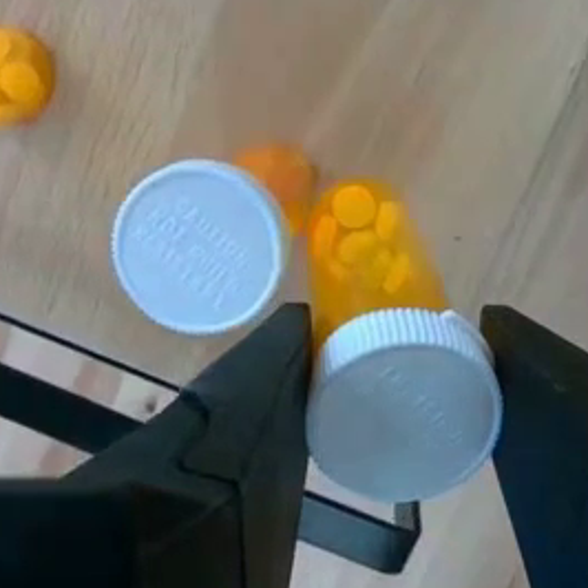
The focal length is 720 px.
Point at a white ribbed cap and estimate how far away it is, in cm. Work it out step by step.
Location: (197, 228)
Edge pixels: (113, 246), (288, 246)
Size in the image = 288 − 113 = 175 px
Physical size ≈ 2.7 cm
Depth = focal length × physical size / size in the image = 720 × 2.7 / 175 = 11.1 cm
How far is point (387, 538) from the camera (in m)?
0.15
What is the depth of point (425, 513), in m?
0.35
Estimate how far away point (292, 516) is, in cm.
8.3
